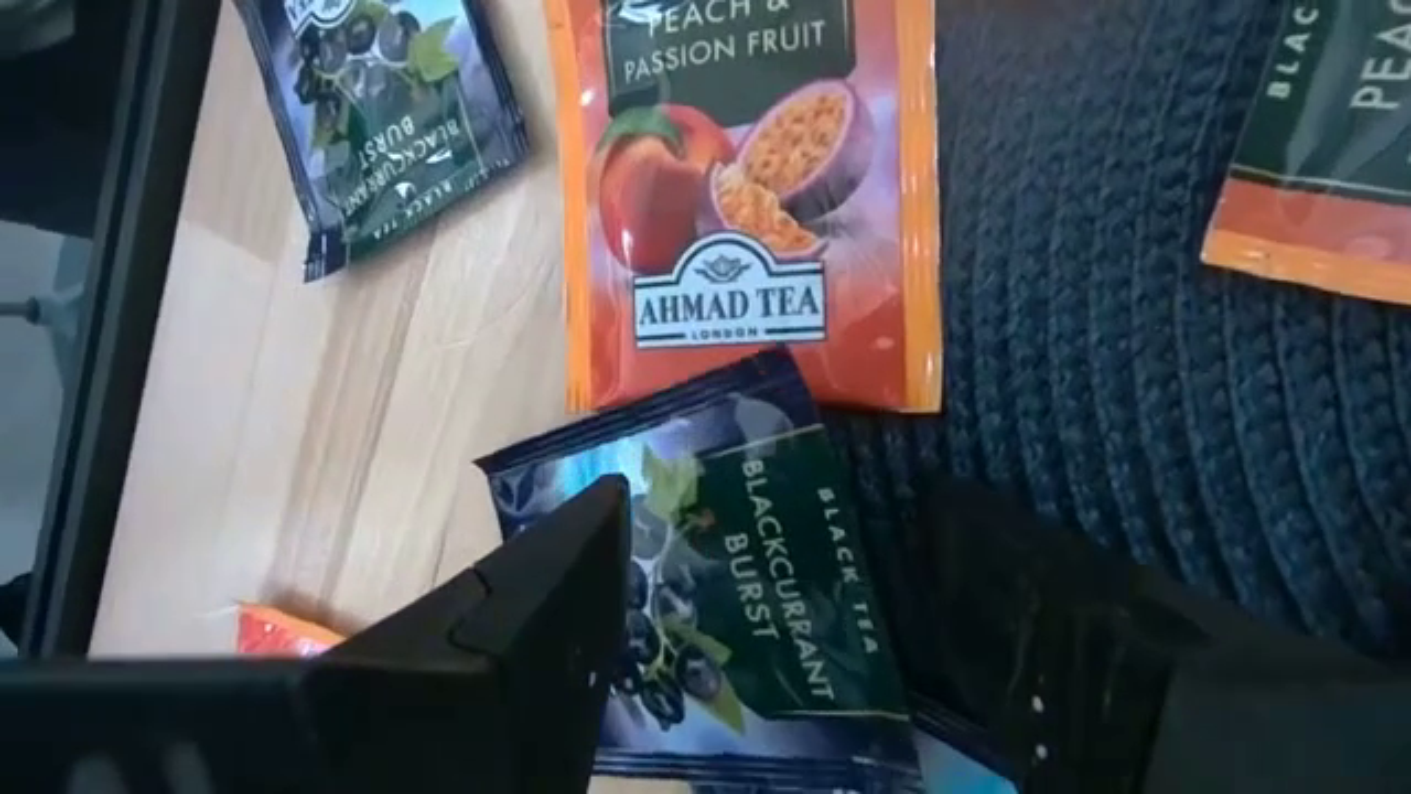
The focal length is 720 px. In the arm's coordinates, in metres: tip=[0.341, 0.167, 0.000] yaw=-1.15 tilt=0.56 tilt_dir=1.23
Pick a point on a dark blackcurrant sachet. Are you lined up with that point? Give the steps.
Dark blackcurrant sachet: pixel (739, 578)
Spot straight below the gripper: (778, 518)
Error right in the image ≈ -0.005 m
Error up in the image ≈ -0.010 m
Image right, in the arm's axes = (cos(yaw), sin(yaw)) = (cos(-1.15), sin(-1.15)) = (0.408, -0.913)
Image up, in the arm's axes = (-sin(yaw), cos(yaw)) = (0.913, 0.408)
Move = error right × image right + error up × image up = -0.005 × (0.408, -0.913) + (-0.010) × (0.913, 0.408) = (-0.011, 0.000) m
New position = tip + move = (0.341, 0.167) + (-0.011, 0.000) = (0.330, 0.167) m
Distance to move = √((-0.011)² + 0.000²) = 0.011 m
Lined up (within 0.02 m)? 0.011 < 0.02, so yes
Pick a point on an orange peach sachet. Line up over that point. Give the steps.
Orange peach sachet: pixel (746, 197)
Spot straight below the gripper: (778, 518)
Error right in the image ≈ -0.005 m
Error up in the image ≈ 0.049 m
Image right, in the arm's axes = (cos(yaw), sin(yaw)) = (cos(-1.15), sin(-1.15)) = (0.408, -0.913)
Image up, in the arm's axes = (-sin(yaw), cos(yaw)) = (0.913, 0.408)
Move = error right × image right + error up × image up = -0.005 × (0.408, -0.913) + 0.049 × (0.913, 0.408) = (0.043, 0.025) m
New position = tip + move = (0.341, 0.167) + (0.043, 0.025) = (0.384, 0.192) m
Distance to move = √(0.043² + 0.025²) = 0.050 m
Lined up before moving (within 0.02 m)? 0.050 ≥ 0.02, so no
